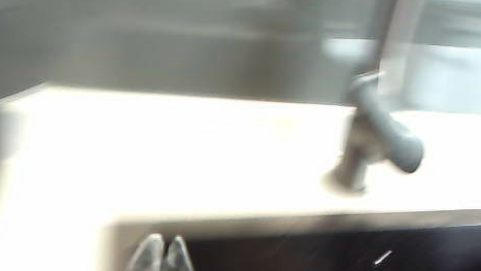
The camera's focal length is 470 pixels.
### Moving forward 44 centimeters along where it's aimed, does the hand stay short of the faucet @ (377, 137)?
Nope.

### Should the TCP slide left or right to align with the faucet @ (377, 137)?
Right.

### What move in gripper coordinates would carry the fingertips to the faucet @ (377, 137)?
Right by 15.2 centimeters, down by 17.1 centimeters and forward by 26.6 centimeters.

